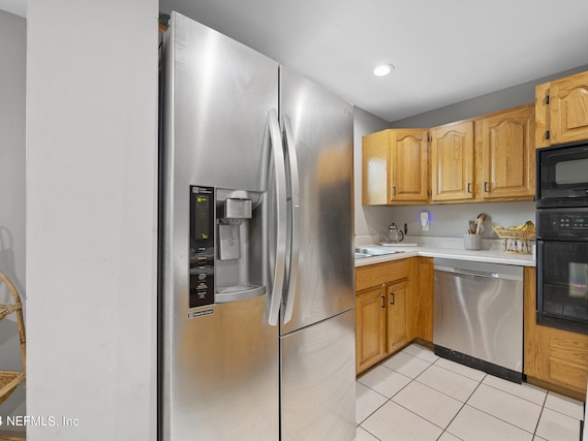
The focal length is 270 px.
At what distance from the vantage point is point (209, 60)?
95 cm

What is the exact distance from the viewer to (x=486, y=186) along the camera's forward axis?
7.94 ft

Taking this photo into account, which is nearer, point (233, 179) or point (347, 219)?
point (233, 179)

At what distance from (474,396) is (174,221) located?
2.28m

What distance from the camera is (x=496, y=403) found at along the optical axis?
1.78 meters

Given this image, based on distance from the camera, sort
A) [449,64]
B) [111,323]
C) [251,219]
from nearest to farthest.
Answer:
[111,323], [251,219], [449,64]

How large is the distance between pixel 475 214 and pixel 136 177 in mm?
3030

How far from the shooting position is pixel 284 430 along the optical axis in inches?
44.7

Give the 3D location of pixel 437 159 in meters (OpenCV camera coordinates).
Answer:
(1.49, -0.63, 2.76)

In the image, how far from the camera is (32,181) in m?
0.76

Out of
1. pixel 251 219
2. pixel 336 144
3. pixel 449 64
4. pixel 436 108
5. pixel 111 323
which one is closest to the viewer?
pixel 111 323

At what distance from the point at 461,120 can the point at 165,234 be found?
9.99 feet

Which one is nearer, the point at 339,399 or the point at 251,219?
the point at 251,219

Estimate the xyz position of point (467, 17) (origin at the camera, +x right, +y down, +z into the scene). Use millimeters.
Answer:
(1056, -1238, 1618)

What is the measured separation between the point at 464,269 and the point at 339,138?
167 centimetres

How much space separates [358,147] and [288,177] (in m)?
2.21

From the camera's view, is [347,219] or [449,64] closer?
[347,219]

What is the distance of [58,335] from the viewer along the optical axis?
782 mm

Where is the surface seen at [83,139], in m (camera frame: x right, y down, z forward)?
(-0.64, -0.25, 0.82)

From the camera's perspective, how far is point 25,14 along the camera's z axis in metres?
1.49

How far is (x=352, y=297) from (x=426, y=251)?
55.5 inches

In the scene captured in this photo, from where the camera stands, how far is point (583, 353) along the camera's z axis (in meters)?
1.74

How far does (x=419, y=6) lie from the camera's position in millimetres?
1534
